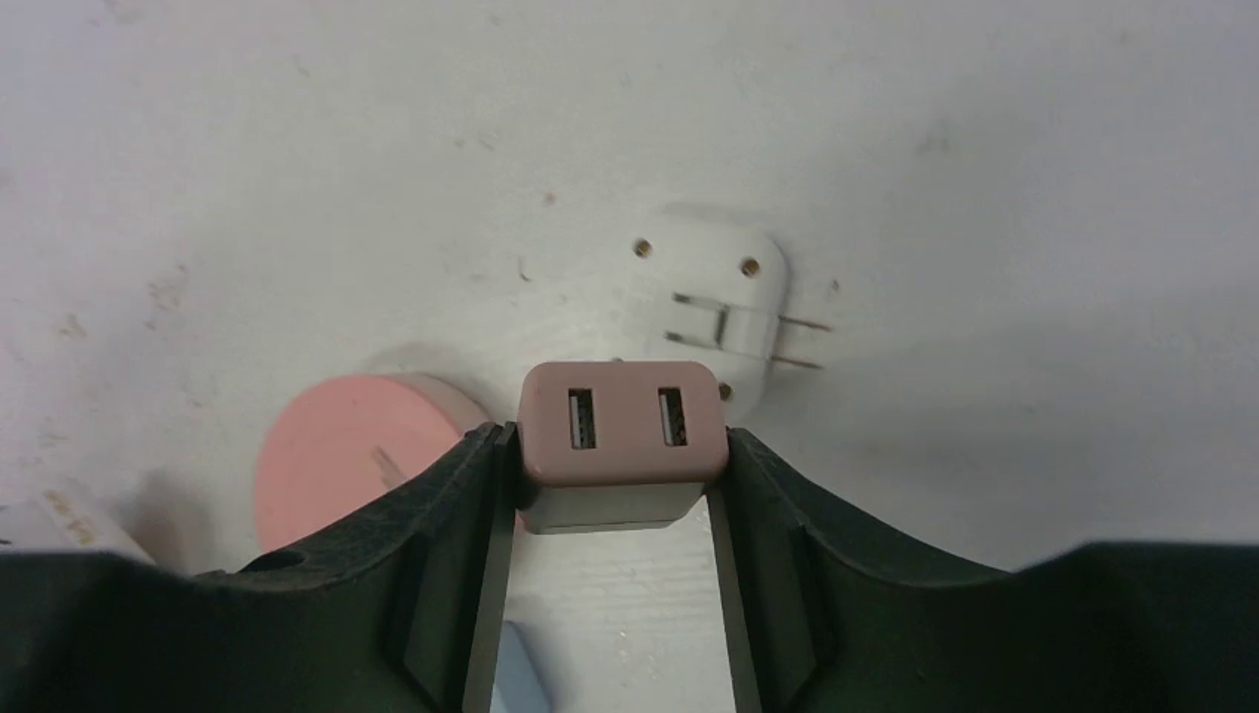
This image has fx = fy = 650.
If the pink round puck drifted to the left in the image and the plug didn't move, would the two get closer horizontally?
no
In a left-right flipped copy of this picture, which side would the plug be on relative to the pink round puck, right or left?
left
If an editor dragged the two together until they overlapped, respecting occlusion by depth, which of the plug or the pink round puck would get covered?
the pink round puck
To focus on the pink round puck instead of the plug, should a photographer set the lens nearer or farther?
farther
